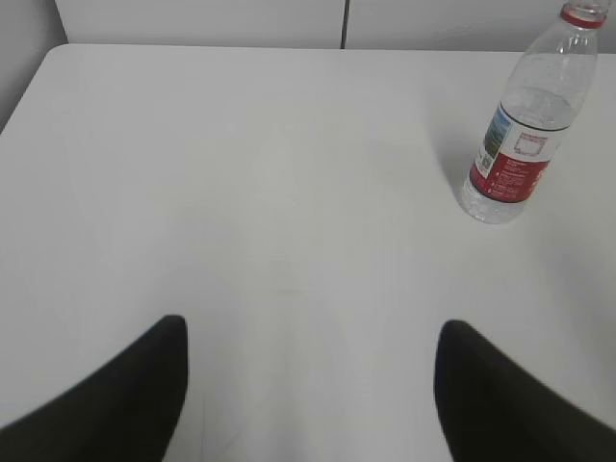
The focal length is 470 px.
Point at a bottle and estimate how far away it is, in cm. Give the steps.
Pixel: (519, 121)
Endpoints: (503, 90), (571, 124)
Size in the image = √((571 - 503)² + (124 - 90)²) = 76 px
Real size ≈ 6.0 cm
Depth = focal length · real size / size in the image = 470 · 6.0 / 76 = 37.1 cm
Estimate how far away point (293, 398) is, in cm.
34.8
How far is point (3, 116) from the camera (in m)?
0.596
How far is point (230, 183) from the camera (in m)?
0.502
